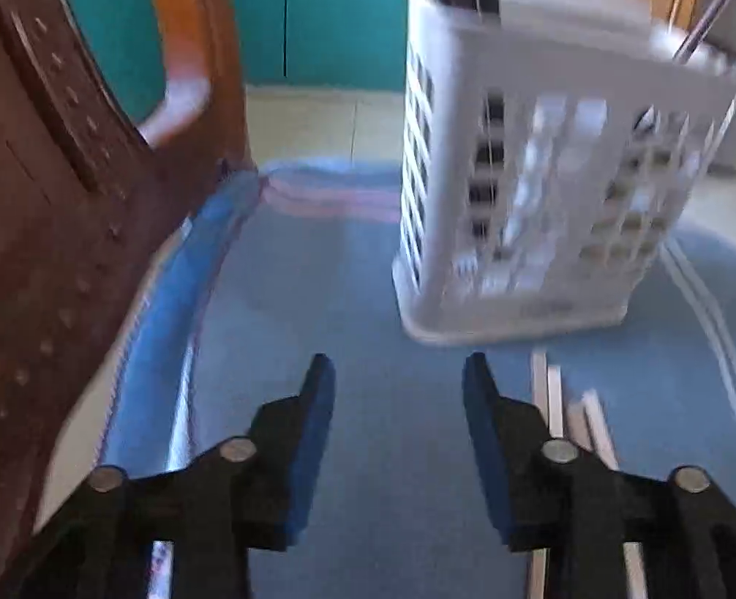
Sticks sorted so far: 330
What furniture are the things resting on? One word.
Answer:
Chair
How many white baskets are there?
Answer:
Just one
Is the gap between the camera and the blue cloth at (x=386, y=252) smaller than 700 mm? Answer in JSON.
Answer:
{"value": true}
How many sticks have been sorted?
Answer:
330 sticks
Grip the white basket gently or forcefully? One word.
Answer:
Gently
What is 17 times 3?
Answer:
It's 51
